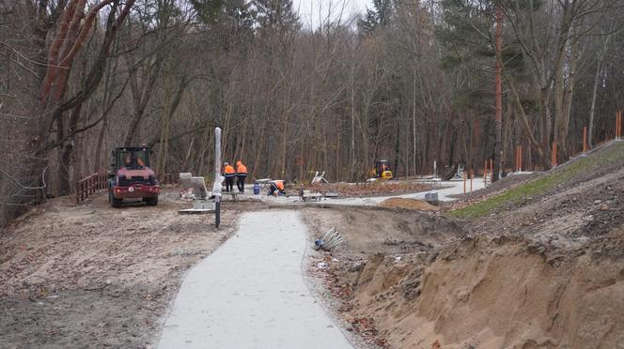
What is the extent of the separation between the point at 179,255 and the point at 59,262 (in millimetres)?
3003

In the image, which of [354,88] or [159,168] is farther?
[354,88]

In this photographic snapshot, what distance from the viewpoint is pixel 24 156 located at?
17.0m

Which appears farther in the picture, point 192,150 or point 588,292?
point 192,150

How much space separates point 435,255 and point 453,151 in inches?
2048

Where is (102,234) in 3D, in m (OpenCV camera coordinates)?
(-6.26, 1.79, 17.00)

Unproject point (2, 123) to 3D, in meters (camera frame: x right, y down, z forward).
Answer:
(-9.06, -1.50, 16.62)

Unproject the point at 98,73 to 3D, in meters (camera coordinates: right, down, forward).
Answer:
(-9.81, -4.64, 26.06)

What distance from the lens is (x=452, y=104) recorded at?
42.1m

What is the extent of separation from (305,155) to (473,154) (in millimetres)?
18060

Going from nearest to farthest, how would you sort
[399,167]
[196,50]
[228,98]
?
1. [196,50]
2. [228,98]
3. [399,167]

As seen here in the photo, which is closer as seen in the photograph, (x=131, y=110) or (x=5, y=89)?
(x=5, y=89)

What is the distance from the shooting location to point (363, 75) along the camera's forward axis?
49469 millimetres

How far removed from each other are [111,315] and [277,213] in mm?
11894

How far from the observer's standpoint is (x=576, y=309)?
491cm

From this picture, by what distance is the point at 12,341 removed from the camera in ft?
22.4

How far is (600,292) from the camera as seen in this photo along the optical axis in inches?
189

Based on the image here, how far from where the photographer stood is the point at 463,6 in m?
27.0

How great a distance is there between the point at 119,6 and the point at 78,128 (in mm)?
7311

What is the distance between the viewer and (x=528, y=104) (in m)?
37.3

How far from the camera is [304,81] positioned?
41.6 metres

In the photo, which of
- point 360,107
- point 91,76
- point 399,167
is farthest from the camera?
point 399,167

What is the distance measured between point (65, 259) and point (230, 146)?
114 feet
